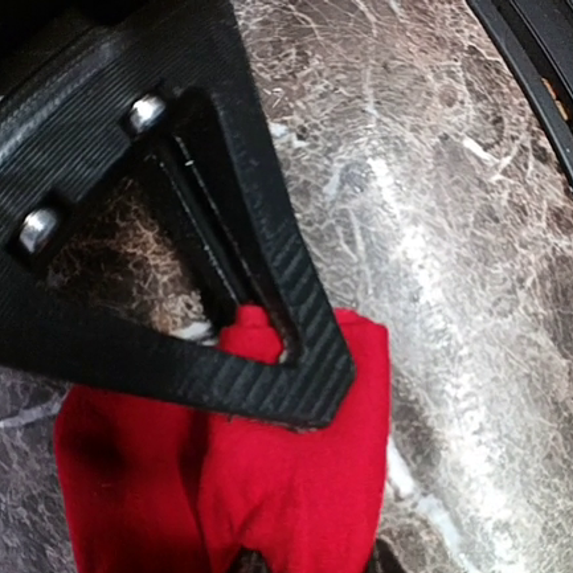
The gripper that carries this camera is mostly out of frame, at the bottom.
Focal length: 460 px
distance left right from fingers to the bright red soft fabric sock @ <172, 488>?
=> 3.3 centimetres left
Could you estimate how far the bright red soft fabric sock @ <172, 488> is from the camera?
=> 9.7 centimetres
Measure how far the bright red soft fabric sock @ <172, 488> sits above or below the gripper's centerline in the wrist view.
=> 0.9 centimetres up
